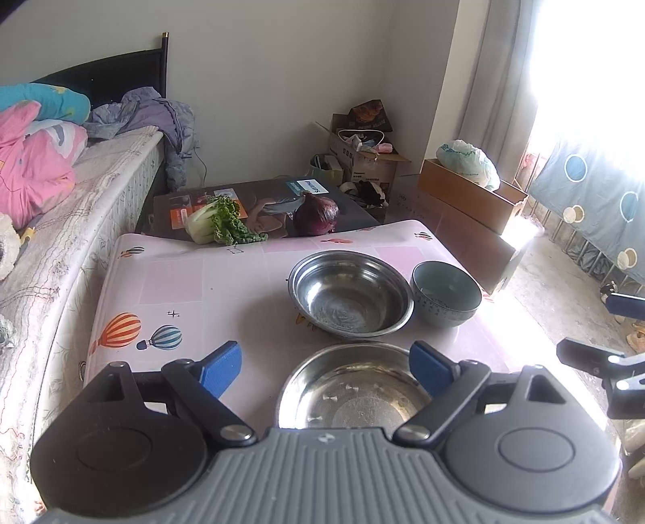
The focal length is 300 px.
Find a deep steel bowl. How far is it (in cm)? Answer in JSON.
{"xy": [351, 292], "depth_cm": 44.5}
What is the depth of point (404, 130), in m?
1.526
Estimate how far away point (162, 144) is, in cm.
130.6
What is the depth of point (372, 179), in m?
1.653
